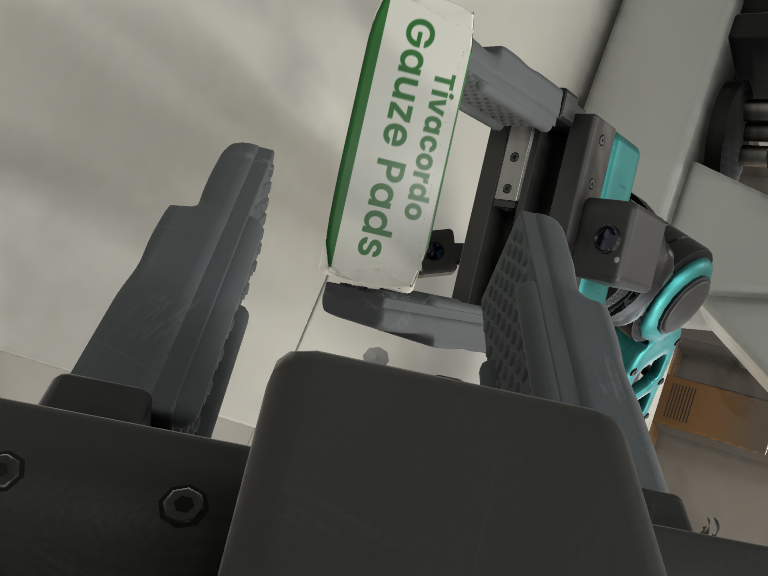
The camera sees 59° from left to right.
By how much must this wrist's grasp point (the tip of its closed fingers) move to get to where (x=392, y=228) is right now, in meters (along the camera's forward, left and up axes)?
(0.001, -0.002, 0.001)

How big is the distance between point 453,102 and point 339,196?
35 mm

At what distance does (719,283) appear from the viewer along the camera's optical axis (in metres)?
0.63

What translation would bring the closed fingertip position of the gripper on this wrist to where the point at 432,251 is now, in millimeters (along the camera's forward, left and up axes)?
(210, -26, 6)

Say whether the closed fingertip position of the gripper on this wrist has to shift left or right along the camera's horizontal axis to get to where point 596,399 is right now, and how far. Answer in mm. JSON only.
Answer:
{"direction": "right", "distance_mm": 33}

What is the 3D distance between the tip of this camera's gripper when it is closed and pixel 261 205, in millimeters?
33

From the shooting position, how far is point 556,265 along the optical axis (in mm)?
136

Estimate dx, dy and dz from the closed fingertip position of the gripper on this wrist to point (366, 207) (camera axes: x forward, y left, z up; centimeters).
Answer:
(0.1, 0.4, 0.5)

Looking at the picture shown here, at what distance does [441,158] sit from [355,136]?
0.82 inches

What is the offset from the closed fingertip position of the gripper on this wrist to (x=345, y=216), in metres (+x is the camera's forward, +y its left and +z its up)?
(0.000, 0.009, 0.003)

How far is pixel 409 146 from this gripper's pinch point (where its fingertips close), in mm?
21

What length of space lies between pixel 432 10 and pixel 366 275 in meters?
0.06

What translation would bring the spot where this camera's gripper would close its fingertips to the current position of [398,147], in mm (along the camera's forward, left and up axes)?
(1, -3, 19)

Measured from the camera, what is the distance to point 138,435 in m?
0.07

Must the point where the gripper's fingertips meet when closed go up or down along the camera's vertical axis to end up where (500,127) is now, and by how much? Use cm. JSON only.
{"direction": "up", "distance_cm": 5.2}

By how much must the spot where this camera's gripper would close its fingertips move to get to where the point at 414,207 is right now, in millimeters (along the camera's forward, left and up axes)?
(2, -7, 5)

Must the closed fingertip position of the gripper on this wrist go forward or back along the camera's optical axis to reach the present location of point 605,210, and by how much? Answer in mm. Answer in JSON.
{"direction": "forward", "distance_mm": 103}

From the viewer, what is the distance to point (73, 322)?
14.11 inches

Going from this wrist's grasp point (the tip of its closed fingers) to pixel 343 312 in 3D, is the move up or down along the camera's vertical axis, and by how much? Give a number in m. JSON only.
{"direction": "down", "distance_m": 0.021}

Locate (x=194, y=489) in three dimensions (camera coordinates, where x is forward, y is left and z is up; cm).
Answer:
(6.8, 1.9, -2.0)
